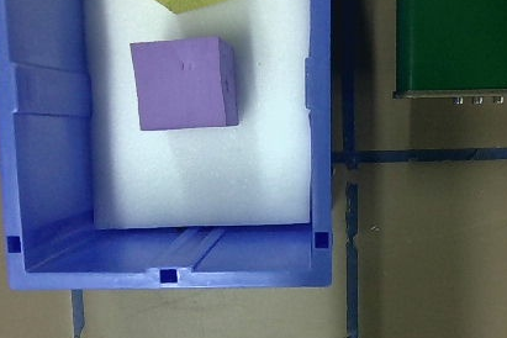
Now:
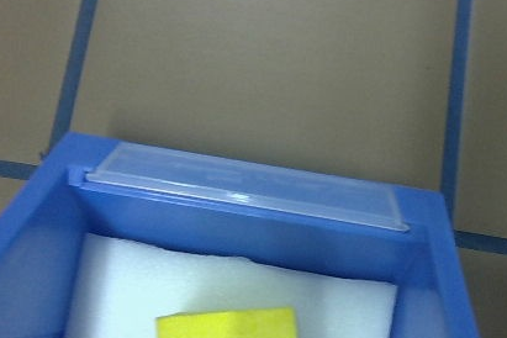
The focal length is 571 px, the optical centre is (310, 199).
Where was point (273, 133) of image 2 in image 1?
out of view
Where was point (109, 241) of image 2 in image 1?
out of view
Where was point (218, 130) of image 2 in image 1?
out of view
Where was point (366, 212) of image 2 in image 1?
out of view
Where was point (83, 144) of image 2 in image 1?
out of view
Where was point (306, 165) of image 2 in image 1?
out of view
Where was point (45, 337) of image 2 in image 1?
out of view
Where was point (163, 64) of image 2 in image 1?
out of view
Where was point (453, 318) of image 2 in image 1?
out of view
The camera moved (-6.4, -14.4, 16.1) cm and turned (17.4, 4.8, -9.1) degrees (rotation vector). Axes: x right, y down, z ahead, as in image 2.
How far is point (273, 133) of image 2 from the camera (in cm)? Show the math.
In image 1: out of view, so can't triangulate
Depth ≈ 35.8 cm
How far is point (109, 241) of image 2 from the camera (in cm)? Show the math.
In image 1: out of view, so can't triangulate
Depth ≈ 30.7 cm
